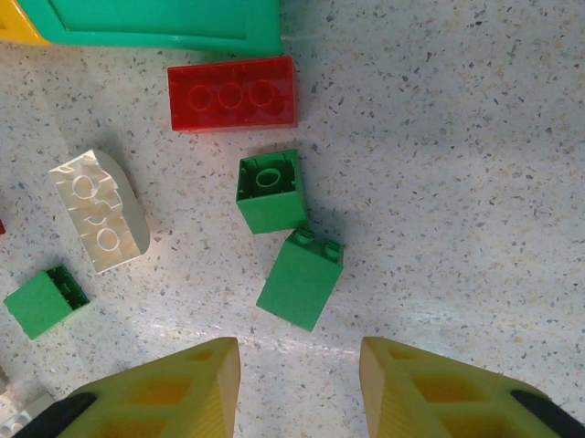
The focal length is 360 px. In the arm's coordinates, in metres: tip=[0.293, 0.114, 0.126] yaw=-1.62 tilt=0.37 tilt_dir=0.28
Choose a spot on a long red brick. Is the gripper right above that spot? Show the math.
Long red brick: pixel (232, 93)
Spot straight below the gripper: (320, 275)
Gap right in the image: about -0.043 m
Gap up in the image: about 0.090 m
Image right, in the arm's axes = (cos(yaw), sin(yaw)) = (cos(-1.62), sin(-1.62)) = (-0.049, -0.999)
Image up, in the arm's axes = (-sin(yaw), cos(yaw)) = (0.999, -0.049)
Move = gap right * image right + gap up * image up = -0.043 * (-0.049, -0.999) + 0.090 * (0.999, -0.049) = (0.092, 0.039) m
Target = tip + move = (0.293, 0.114) + (0.092, 0.039) = (0.385, 0.153) m
Length of the move = sqrt(0.092^2 + 0.039^2) = 0.100 m
Lined up (within 0.02 m)? 0.100 >= 0.02, so no
